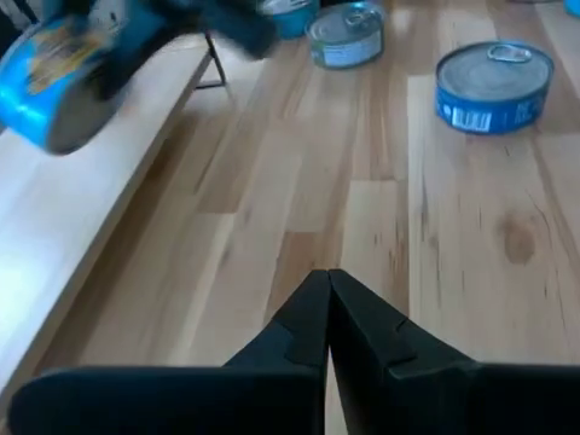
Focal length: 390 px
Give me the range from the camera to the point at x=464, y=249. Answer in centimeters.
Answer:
It's roughly 24.3 cm from the lens.
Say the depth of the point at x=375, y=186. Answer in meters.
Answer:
It's about 0.296 m away.
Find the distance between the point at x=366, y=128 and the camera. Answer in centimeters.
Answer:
Roughly 34.4 cm.
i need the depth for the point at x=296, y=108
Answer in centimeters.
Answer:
Approximately 39.1 cm.
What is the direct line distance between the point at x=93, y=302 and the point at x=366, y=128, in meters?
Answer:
Approximately 0.259 m.
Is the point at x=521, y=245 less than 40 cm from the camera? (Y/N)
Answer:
Y
